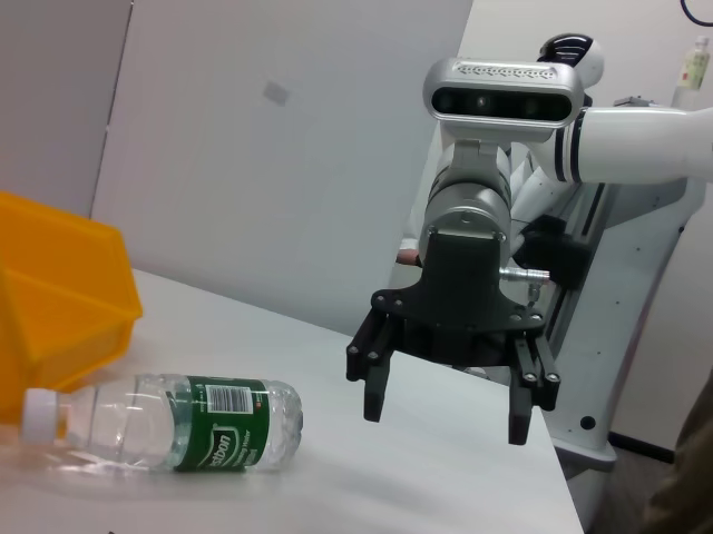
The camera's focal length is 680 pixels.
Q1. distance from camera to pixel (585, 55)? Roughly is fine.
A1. roughly 79 in

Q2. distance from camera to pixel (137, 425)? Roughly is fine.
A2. roughly 17 in

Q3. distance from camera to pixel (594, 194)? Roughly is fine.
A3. roughly 82 in

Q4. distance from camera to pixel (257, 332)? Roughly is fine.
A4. roughly 30 in

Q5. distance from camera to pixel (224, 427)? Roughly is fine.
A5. roughly 17 in

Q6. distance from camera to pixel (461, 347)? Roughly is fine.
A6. roughly 16 in

